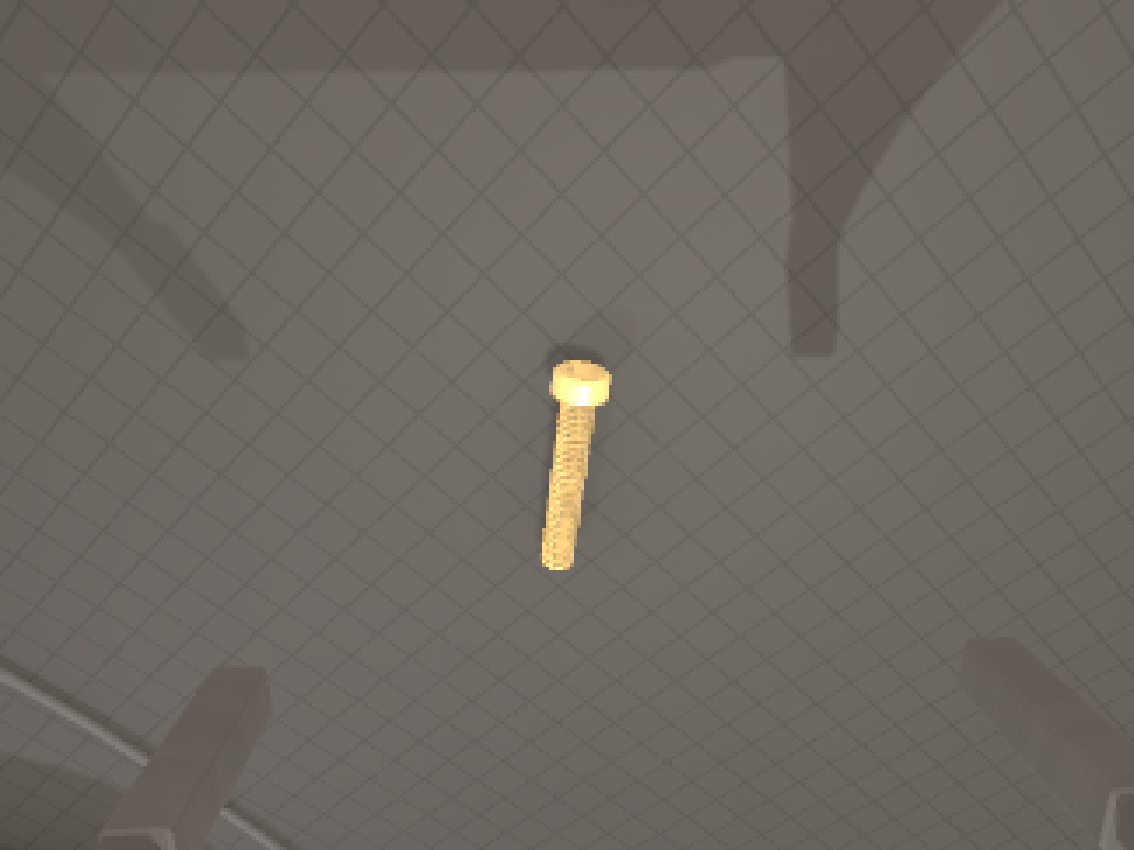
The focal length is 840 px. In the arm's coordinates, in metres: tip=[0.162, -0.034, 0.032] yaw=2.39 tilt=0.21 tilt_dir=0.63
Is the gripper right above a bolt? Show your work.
Bolt: at (572, 456)
Going straight down, the gripper lands at: (599, 437)
Gap right in the picture ≈ -0.006 m
Gap up in the picture ≈ 0.001 m
Picture right, in the arm's axes = (cos(yaw), sin(yaw)) = (cos(2.39), sin(2.39)) = (-0.731, 0.683)
Picture up, in the arm's axes = (-sin(yaw), cos(yaw)) = (-0.683, -0.731)
Move = gap right × picture right + gap up × picture up = -0.006 × (-0.731, 0.683) + 0.001 × (-0.683, -0.731) = (0.004, -0.005) m
Target = tip + move = (0.162, -0.034) + (0.004, -0.005) = (0.166, -0.039) m
Length of the move = √(0.004² + (-0.005)²) = 0.006 m
Lined up (within 0.02 m)? 0.006 < 0.02, so yes
